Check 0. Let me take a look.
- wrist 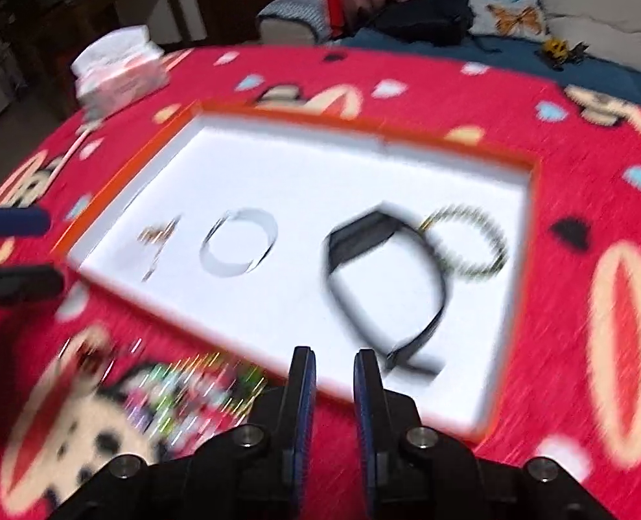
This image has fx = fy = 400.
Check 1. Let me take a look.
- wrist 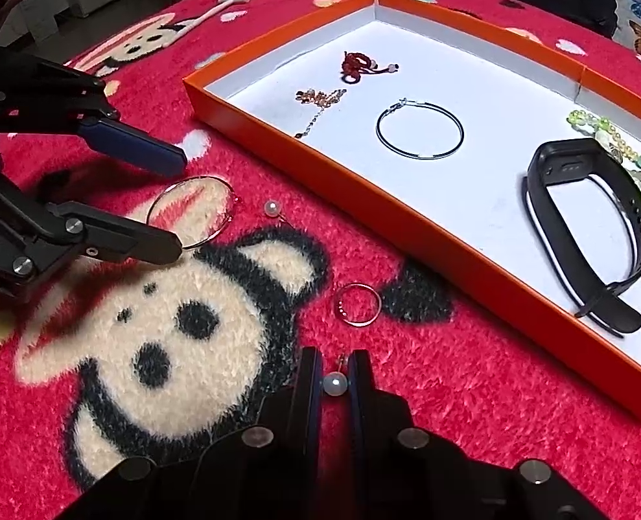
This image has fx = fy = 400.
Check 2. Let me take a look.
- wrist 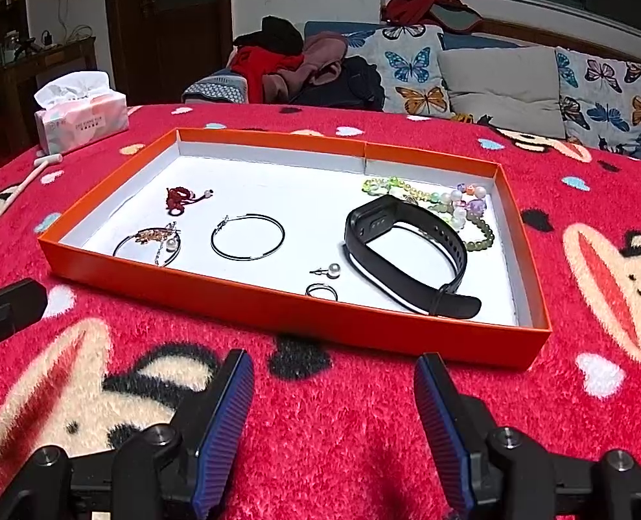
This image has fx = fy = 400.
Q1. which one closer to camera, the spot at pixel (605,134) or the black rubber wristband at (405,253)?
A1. black rubber wristband at (405,253)

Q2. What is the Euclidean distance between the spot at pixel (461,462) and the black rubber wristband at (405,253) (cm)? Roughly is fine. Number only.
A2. 19

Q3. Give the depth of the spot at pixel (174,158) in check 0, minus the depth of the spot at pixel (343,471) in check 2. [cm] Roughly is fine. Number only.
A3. 20

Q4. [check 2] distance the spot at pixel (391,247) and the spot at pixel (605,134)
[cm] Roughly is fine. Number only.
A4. 178

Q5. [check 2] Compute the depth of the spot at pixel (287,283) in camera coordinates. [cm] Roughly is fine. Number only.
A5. 23

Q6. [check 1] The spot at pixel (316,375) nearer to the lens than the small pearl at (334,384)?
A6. yes

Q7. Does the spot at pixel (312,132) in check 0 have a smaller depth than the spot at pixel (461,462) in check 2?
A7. no

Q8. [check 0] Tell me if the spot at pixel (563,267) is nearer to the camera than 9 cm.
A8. no

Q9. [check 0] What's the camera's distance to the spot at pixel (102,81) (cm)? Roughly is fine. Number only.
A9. 41

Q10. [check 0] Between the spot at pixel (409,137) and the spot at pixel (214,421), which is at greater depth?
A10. spot at pixel (409,137)

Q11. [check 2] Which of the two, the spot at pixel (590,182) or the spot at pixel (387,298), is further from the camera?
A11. spot at pixel (590,182)

